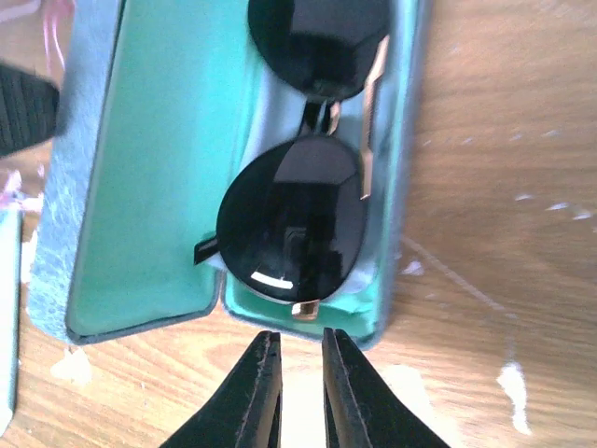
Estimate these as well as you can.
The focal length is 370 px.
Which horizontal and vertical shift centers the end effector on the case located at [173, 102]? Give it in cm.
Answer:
left by 4.2, up by 5.5
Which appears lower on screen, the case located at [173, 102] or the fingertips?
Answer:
the fingertips
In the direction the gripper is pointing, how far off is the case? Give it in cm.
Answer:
5.4
